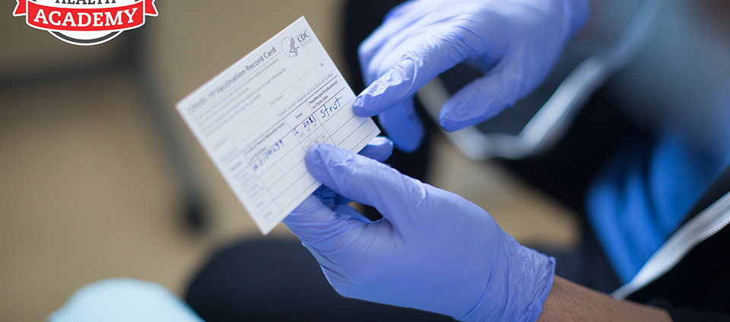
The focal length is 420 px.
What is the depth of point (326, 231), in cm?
21.2
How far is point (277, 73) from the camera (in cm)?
21.1
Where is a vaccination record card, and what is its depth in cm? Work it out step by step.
Location: (275, 122)
Edges: (239, 199), (316, 36)
Size in the image = √((316 − 239)² + (199 − 36)²) = 180 px
Physical size ≈ 8.8 cm
Distance from the camera = focal length × physical size / size in the image = 420 × 8.8 / 180 = 20.5 cm
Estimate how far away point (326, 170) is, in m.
0.21
